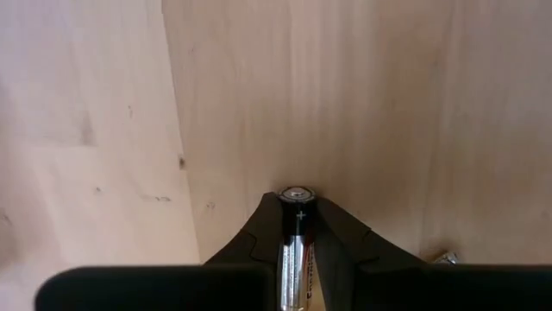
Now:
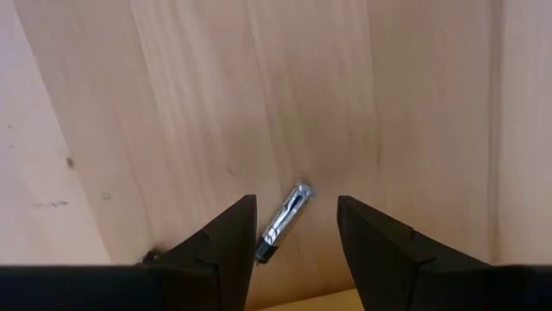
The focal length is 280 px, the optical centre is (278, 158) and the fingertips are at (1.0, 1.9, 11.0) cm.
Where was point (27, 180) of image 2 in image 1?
[133, 167]
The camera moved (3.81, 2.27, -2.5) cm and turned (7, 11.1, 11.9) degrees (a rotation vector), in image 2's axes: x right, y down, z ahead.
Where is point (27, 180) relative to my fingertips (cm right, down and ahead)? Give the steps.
Same point in image 1: (133, 167)
Lens distortion: small
Without the rotation = (133, 167) rotated by (-7, -11.1, -11.9) degrees = (62, 246)
Parallax in y = 246 − 180 = 66 px
Pixels from centre = 246 − 158 = 88 px
Depth = (focal length × move down − pixels from centre × move ahead) ÷ parallax = (280 × 2.27 − 88 × (-2.5)) ÷ 66 = (635.6 − (-220)) ÷ 66 = 855.6 ÷ 66 = 13.0 cm
Right of the camera = (x − centre x) × depth ÷ focal length = (27 − 278) × 13.0 ÷ 280 = -11.7 cm
Down from the camera = (y − centre y) × depth ÷ focal length = (180 − 158) × 13.0 ÷ 280 = 1.0 cm
From the fingertips = (right, down, depth) − fingertips = (-11.7, 1.0, 13.0) − (1.0, 1.9, 11.0) = (-12.7, -0.9, 2.0) cm
Between the fingers? no
